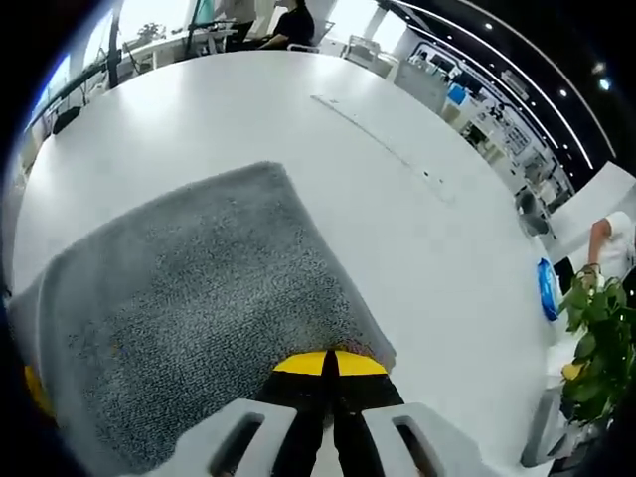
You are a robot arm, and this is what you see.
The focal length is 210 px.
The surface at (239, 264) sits 11 cm from the camera.
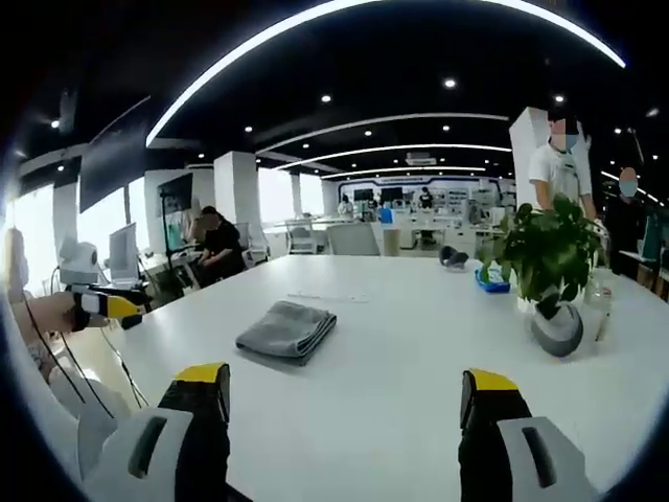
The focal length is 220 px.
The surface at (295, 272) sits 104 cm from the camera.
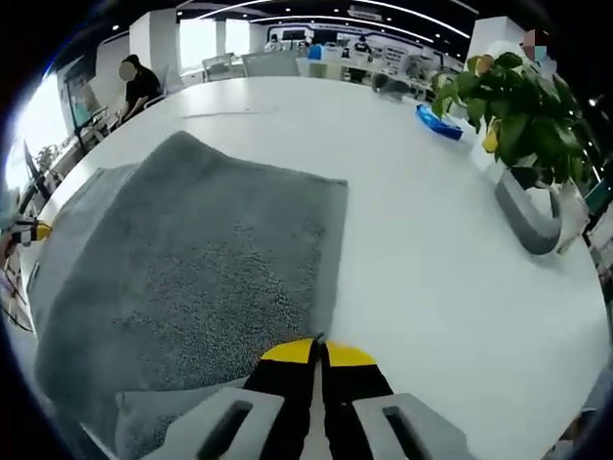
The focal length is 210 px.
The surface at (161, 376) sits 7 cm from the camera.
